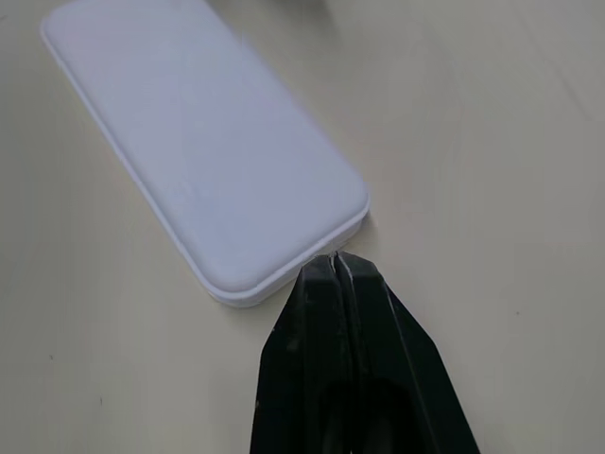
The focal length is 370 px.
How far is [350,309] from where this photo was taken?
6.8cm

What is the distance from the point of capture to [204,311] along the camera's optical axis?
0.532 feet

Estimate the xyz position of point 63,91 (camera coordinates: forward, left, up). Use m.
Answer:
(0.207, 0.131, 0.076)

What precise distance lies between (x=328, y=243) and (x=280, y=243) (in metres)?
0.022

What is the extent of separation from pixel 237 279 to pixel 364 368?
0.356 ft

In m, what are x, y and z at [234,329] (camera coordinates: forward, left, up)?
(0.160, 0.027, -0.044)

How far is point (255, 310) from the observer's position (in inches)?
6.36

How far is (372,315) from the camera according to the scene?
0.066 m

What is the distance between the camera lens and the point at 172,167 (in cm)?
17.5

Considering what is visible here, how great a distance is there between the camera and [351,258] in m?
0.085

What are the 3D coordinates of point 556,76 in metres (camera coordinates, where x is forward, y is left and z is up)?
(0.244, -0.171, 0.100)

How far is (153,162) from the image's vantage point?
17.7cm

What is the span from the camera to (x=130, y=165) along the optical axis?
18.0cm

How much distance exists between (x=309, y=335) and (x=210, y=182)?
122 mm

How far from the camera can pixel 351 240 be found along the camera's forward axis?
0.175 m
